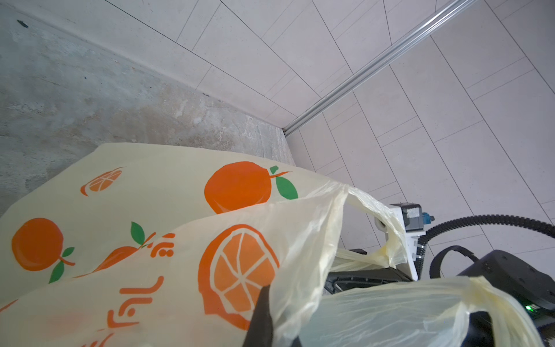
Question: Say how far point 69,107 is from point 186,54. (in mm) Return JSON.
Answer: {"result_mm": 255}

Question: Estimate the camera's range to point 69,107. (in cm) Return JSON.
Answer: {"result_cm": 27.6}

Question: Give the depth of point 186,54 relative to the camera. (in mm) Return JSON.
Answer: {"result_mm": 440}

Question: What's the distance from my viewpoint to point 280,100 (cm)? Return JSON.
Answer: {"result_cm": 67.7}

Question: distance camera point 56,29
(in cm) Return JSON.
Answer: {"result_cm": 30.1}

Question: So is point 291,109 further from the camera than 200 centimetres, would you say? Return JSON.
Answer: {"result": false}

